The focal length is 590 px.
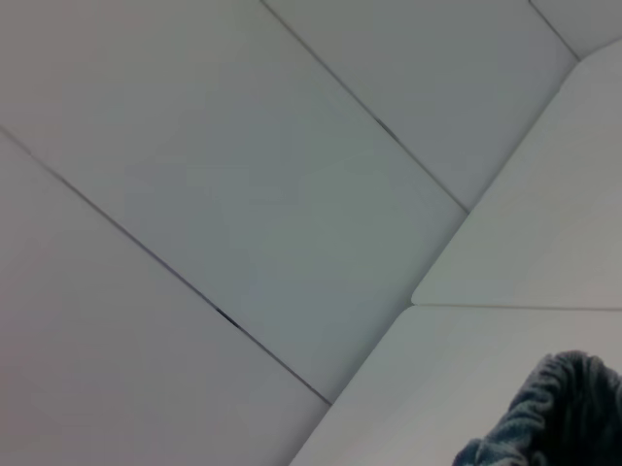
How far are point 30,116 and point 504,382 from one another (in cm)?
64.3

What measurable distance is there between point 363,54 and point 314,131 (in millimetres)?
148

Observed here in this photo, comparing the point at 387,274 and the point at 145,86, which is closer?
the point at 145,86

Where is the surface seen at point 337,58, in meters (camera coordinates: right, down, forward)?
(0.032, -0.267, 0.896)

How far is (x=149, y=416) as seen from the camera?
786 millimetres

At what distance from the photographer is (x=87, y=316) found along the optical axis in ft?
2.50

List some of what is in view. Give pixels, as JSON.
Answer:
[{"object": "gathered waistband", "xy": [554, 417]}]

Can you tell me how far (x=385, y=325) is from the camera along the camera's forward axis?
0.92 metres

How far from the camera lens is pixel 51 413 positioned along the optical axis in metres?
0.74

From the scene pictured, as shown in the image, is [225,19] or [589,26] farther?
[589,26]

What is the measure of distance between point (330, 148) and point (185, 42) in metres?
0.25

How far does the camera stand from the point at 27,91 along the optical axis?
0.75 meters

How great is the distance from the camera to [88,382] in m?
0.76

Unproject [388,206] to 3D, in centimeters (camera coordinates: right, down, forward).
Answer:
(11.2, -4.5, 92.2)

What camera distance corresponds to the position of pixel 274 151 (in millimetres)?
858

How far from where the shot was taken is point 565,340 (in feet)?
1.91

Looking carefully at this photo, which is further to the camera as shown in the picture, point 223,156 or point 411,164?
point 411,164

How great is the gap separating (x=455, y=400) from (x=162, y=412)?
390 mm
